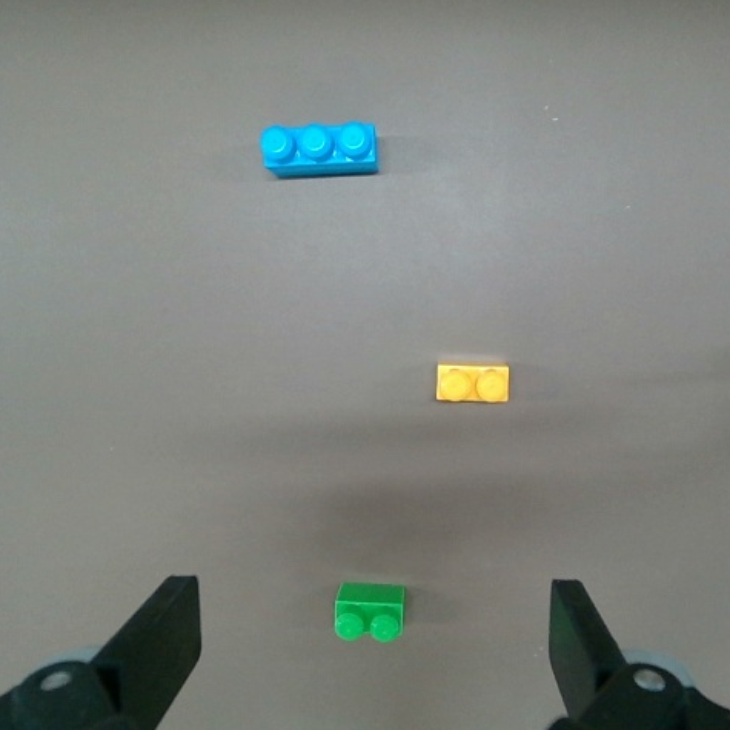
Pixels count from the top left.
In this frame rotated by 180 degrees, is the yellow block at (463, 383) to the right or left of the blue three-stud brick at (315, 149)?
Left
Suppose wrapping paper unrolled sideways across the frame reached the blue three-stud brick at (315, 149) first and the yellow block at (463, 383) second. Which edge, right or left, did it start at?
Left
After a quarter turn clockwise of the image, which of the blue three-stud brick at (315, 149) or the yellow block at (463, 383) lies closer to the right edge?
The blue three-stud brick
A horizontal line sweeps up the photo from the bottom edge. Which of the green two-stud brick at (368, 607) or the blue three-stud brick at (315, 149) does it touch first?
The green two-stud brick
